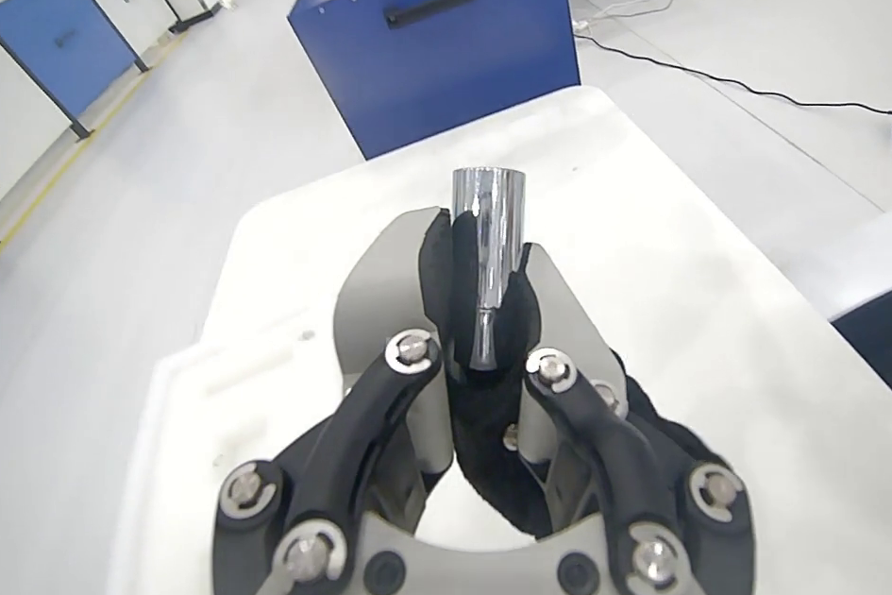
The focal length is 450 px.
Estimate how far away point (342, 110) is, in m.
0.742
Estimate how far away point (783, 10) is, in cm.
188.5
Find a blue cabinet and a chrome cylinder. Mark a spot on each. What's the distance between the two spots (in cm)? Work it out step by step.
Blue cabinet: pixel (440, 33), depth ≈ 68.3 cm
Chrome cylinder: pixel (483, 241), depth ≈ 11.7 cm
Offset in the image plane ≈ 34.4 cm
Depth offset = 68.3 - 11.7 = 56.6 cm
Distance = √(offset in the image plane² + depth offset²) = √(34.4² + 56.6²) = 66.2 cm
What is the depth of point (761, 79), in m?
1.610
